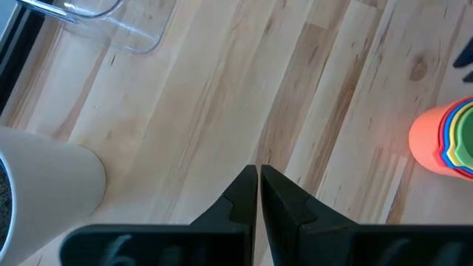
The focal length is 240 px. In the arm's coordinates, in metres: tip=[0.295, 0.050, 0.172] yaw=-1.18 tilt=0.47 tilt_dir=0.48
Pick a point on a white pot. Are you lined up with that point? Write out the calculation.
White pot: pixel (55, 169)
Spot straight below the gripper: (253, 168)
Offset right in the image ~ -0.172 m
Offset up in the image ~ 0.002 m
Image right, in the arm's axes = (cos(yaw), sin(yaw)) = (cos(-1.18), sin(-1.18)) = (0.381, -0.925)
Image up, in the arm's axes = (-sin(yaw), cos(yaw)) = (0.925, 0.381)
Move = offset right * image right + offset up * image up = -0.172 * (0.381, -0.925) + 0.002 * (0.925, 0.381) = (-0.064, 0.160) m
New position = tip + move = (0.295, 0.050) + (-0.064, 0.160) = (0.231, 0.210) m
Distance to move = sqrt((-0.064)**2 + 0.160**2) = 0.172 m
Lined up (within 0.02 m)? 0.172 >= 0.02, so no
